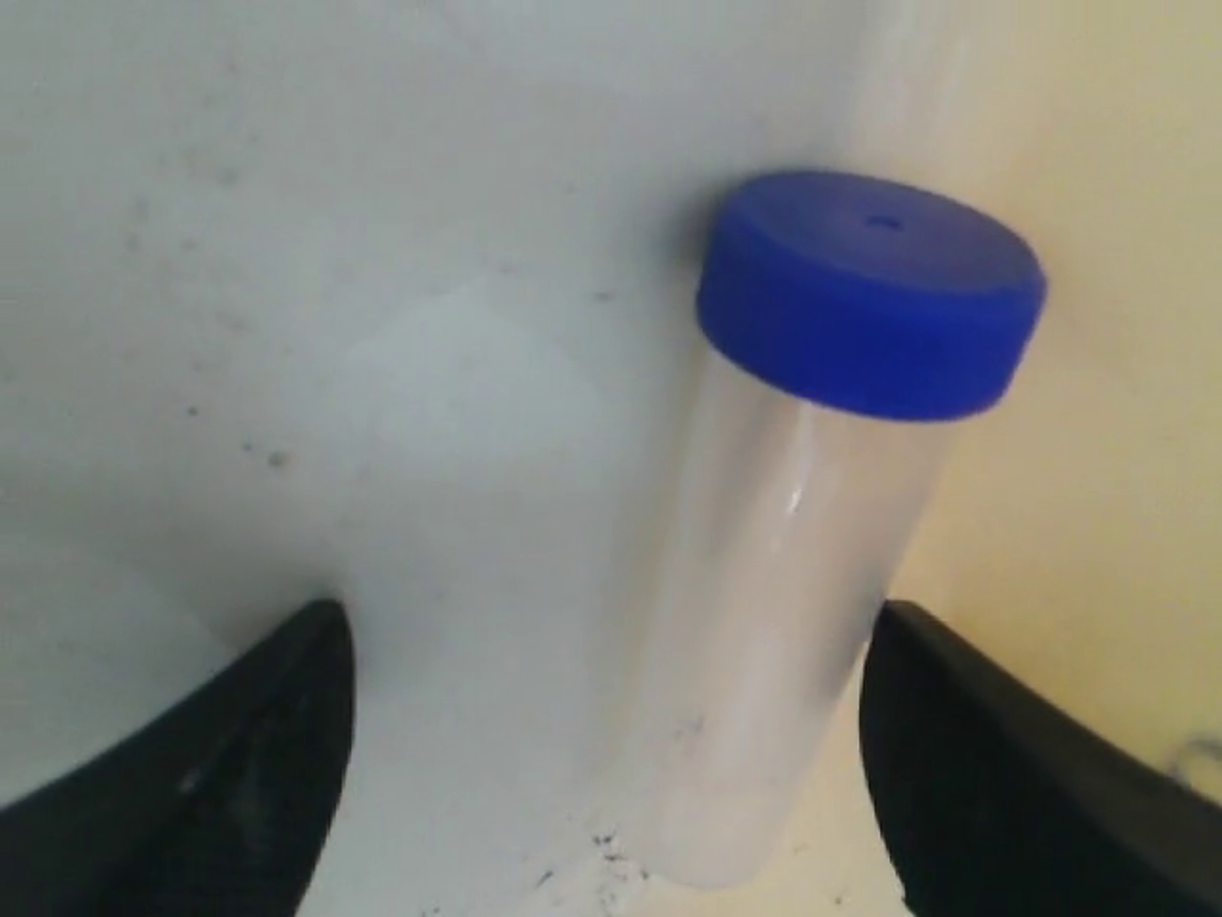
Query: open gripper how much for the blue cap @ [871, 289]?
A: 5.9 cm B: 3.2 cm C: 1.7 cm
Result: B: 3.2 cm
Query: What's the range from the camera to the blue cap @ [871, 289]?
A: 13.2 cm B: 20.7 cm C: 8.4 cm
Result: C: 8.4 cm
